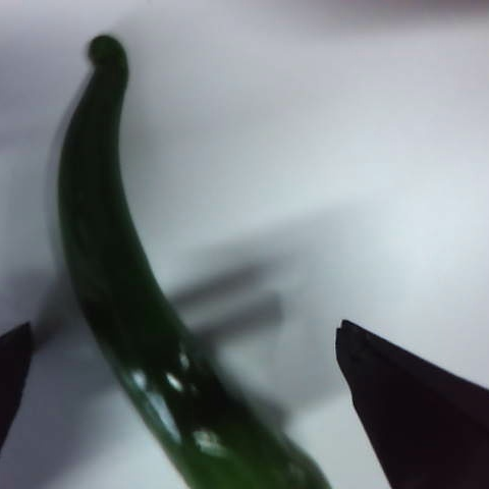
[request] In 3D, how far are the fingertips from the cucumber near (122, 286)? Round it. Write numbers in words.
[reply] three centimetres
